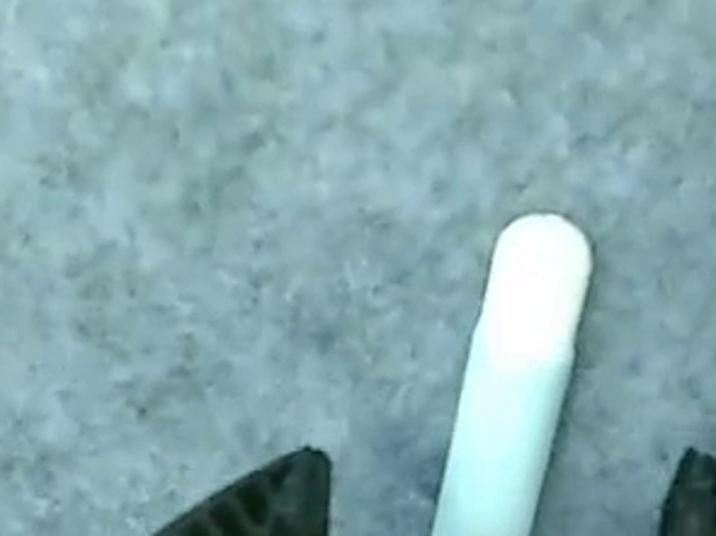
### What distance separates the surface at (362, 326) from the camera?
138 millimeters

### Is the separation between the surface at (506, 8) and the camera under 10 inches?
Yes

